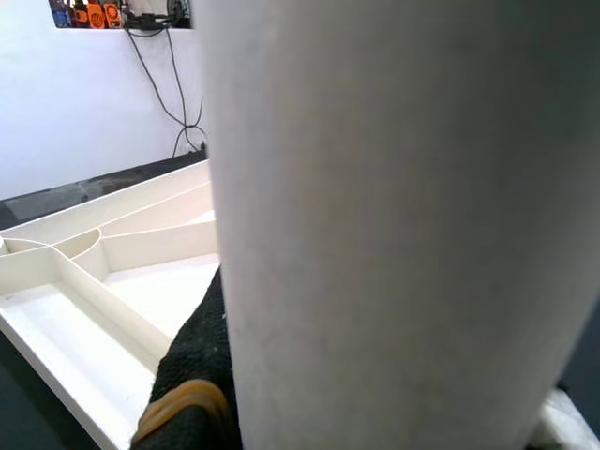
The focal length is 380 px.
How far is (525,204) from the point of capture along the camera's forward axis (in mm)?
52

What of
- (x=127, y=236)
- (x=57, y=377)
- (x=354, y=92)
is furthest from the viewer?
(x=127, y=236)

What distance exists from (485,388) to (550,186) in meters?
0.04

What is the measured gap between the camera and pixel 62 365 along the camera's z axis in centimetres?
19.8

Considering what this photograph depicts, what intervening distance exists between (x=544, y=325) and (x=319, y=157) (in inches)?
1.82

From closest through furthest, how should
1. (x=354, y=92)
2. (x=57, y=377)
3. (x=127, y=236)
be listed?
(x=354, y=92) → (x=57, y=377) → (x=127, y=236)

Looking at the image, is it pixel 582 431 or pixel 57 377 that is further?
pixel 57 377

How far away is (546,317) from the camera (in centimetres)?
6.1

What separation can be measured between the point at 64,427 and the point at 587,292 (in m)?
0.22

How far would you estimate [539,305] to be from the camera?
0.06m

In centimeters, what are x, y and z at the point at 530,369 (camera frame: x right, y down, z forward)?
(4.0, 2.6, 6.6)

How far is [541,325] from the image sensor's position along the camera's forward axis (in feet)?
0.20

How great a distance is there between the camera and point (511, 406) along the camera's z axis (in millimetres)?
68

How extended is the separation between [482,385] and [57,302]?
10.25 inches

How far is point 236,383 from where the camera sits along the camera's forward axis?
0.07 metres

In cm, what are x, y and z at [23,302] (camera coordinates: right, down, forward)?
(-17.6, 5.2, 24.3)

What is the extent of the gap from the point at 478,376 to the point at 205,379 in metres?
0.05

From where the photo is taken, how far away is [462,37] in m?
0.04

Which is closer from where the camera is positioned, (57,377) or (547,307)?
(547,307)

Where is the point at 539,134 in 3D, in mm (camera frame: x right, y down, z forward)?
(30, -11, 48)

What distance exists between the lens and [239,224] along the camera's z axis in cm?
6.3

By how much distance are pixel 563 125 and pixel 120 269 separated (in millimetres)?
290

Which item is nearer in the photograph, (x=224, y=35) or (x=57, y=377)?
(x=224, y=35)
